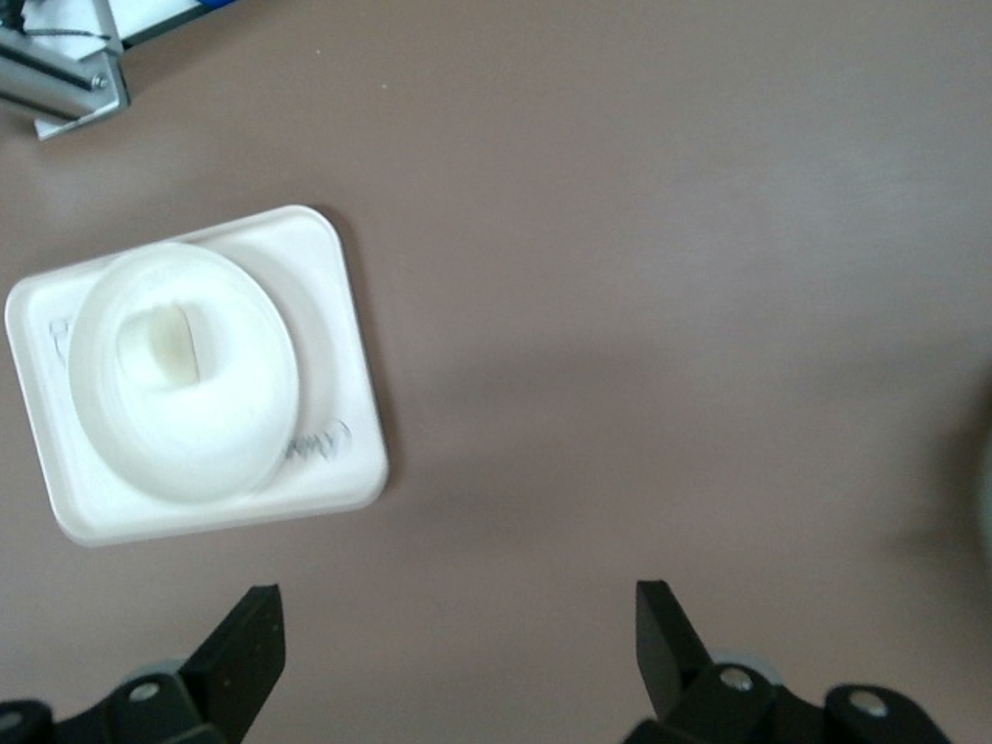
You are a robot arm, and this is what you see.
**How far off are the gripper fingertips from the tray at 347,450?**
28.8 cm

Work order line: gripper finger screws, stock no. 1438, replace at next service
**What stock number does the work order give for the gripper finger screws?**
The stock number given is 1438.

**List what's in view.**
A white rectangular tray with dark handwriting-like marks, a round white dish, a small off-white piece, two black gripper fingers, part of a metal frame with a bit of blue near it, and a pale object at the right edge.

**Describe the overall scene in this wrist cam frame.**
A white rectangular tray with a round white dish on it sits on a plain brownish-grey surface, and a small off-white piece rests in the dish. Two black gripper fingers come in from the bottom edge. Part of a metal frame shows at the top left, and something pale is cut off at the right edge.

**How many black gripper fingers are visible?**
Two

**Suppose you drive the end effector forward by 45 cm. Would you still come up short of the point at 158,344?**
No

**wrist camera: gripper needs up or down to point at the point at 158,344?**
Up

